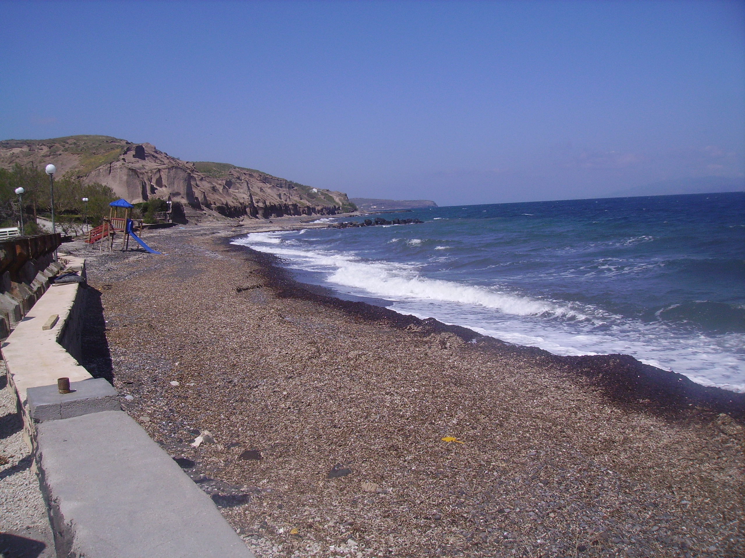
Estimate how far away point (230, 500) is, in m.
3.631
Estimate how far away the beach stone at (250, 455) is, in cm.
436.7
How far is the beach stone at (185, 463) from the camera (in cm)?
416.4
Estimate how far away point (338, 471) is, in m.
4.113
